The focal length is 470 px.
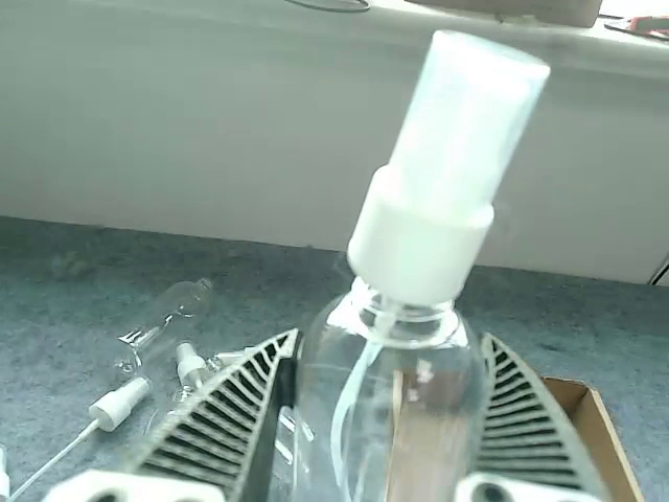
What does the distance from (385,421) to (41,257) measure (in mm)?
489

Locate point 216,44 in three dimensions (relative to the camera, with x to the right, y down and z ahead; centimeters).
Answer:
(-12.0, -19.1, 43.7)

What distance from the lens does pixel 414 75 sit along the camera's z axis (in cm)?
44.7

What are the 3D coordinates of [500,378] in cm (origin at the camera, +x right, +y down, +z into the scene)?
(3.4, 2.8, 10.4)

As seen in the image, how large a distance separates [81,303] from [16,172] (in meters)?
0.20

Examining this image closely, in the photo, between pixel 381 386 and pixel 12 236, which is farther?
pixel 12 236

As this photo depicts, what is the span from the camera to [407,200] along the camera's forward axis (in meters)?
0.09

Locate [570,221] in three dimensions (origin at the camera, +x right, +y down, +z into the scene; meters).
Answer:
(0.251, -0.034, 0.531)

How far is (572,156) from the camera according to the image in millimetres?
488

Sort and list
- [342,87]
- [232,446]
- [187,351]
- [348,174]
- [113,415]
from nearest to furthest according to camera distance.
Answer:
1. [232,446]
2. [113,415]
3. [187,351]
4. [342,87]
5. [348,174]

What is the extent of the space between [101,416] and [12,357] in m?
0.11

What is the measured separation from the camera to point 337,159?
0.50 m

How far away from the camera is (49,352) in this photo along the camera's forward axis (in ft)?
1.24

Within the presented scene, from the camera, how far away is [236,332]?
41.8 cm

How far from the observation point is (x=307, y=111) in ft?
1.55

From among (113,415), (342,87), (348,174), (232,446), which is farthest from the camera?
(348,174)

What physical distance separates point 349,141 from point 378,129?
0.03m

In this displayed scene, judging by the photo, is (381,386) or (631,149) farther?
(631,149)

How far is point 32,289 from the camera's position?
43.6 cm

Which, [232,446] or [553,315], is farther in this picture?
[553,315]

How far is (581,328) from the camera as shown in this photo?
1.531 feet

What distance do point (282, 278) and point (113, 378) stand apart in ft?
0.59
